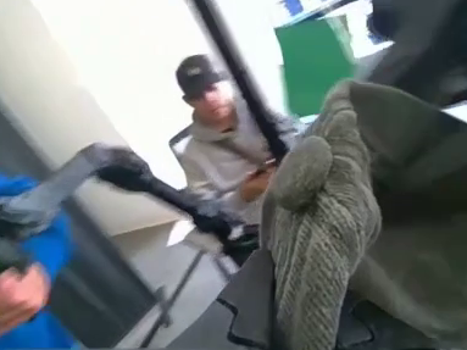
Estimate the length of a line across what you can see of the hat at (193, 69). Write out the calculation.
Actual size ~ 12.8 cm
Opposite edges: (185, 58), (207, 89)
Size in pixels = sqrt((207 - 185)**2 + (89 - 58)**2) = 38 px
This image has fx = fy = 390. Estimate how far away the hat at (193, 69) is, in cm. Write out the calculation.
Depth = focal length * actual size / size in pixels = 390 * 12.8 / 38 = 131.4 cm
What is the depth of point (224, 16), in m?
0.647
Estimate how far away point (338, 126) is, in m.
0.098
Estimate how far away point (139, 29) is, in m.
2.549
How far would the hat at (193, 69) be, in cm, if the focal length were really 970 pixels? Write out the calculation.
Depth = focal length * actual size / size in pixels = 970 * 12.8 / 38 = 326.7 cm
